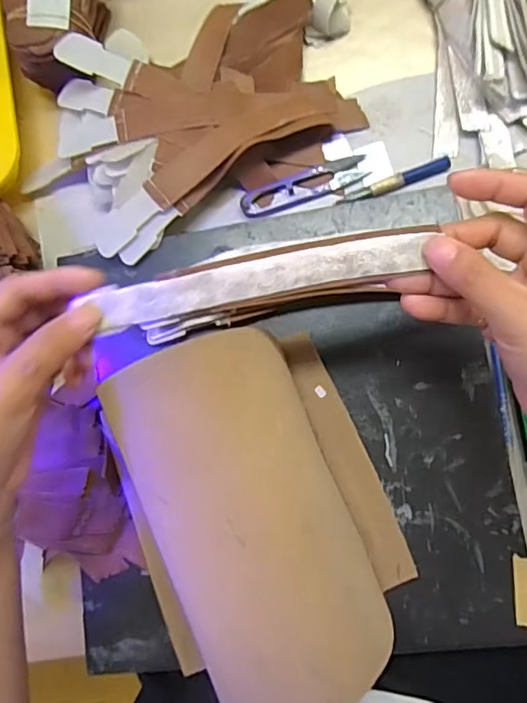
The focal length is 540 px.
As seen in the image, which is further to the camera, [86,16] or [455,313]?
[86,16]

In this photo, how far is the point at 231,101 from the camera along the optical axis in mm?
394

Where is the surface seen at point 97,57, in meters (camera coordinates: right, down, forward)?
(-0.125, -0.221, 0.392)

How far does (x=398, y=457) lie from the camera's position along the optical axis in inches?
14.40

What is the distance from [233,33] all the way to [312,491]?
0.334 m

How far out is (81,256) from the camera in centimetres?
41.4

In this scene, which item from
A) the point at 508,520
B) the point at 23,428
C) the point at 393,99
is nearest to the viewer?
the point at 23,428

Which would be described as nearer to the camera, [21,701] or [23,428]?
[23,428]

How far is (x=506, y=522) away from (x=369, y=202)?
23.4 cm

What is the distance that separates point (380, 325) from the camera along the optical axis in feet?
1.227

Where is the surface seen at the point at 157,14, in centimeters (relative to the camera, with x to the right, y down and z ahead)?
(-9.0, -28.7, 44.3)

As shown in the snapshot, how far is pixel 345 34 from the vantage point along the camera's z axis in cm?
42.2

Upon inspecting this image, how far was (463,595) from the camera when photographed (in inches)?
13.87

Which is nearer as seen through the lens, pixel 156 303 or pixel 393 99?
pixel 156 303

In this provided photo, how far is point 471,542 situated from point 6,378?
296 mm

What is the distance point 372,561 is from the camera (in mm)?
350

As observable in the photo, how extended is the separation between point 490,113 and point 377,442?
25.3 centimetres

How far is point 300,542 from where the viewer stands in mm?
259

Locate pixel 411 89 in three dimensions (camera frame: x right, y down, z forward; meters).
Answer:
(0.114, -0.203, 0.406)

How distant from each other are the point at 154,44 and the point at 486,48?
10.26 inches

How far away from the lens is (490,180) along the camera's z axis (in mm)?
258

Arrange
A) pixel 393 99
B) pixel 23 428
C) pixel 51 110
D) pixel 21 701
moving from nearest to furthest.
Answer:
pixel 23 428
pixel 21 701
pixel 393 99
pixel 51 110

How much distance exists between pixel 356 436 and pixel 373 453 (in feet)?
0.054
